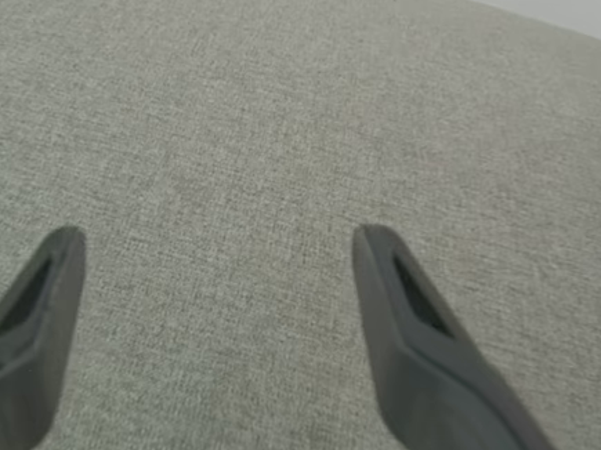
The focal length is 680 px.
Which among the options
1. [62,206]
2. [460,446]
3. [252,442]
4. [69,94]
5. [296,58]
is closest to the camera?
[460,446]

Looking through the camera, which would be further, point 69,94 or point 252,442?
point 69,94

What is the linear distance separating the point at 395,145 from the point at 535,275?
0.223 feet

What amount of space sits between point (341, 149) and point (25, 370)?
0.591 feet

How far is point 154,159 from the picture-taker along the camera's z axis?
215 millimetres

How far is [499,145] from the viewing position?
0.907 feet

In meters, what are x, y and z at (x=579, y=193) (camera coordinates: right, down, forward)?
(0.104, -0.011, 0.265)

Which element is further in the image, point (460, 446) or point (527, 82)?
point (527, 82)

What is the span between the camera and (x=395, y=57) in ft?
1.03

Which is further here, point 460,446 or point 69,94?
point 69,94

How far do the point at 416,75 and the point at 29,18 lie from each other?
0.17m

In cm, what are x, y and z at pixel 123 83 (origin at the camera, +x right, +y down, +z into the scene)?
(-6.5, -5.2, 24.0)

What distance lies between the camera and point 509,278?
0.22 metres

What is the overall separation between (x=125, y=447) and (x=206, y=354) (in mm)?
33

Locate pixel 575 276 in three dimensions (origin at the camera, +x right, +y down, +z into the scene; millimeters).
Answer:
(89, 17, 230)

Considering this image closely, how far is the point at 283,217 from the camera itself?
0.696 ft

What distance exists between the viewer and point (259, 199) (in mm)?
214

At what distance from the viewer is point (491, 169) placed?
26.1 centimetres

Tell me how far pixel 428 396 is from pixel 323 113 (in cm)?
18.9

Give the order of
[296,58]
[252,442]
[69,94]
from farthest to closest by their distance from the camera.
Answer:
[296,58], [69,94], [252,442]

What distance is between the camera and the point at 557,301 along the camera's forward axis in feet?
0.72

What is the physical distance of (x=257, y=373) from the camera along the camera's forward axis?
0.566 feet
